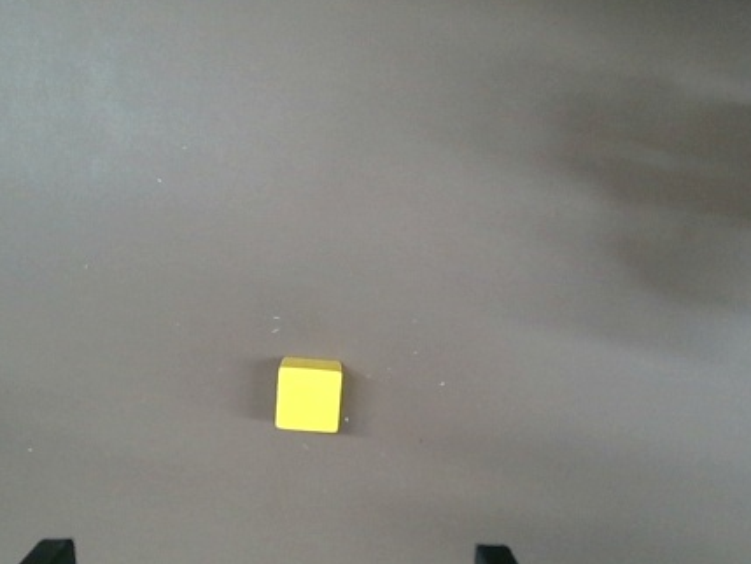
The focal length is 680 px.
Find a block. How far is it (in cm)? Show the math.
Pixel: (308, 396)
Opposite edges: (274, 393), (344, 397)
Size in the image = sqrt((344 - 274)**2 + (397 - 393)**2) = 70 px
Real size ~ 5.5 cm
Depth = focal length * real size / size in the image = 680 * 5.5 / 70 = 53.4 cm
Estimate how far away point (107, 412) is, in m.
0.59
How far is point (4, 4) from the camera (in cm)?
55.4
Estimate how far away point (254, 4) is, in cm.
54.9
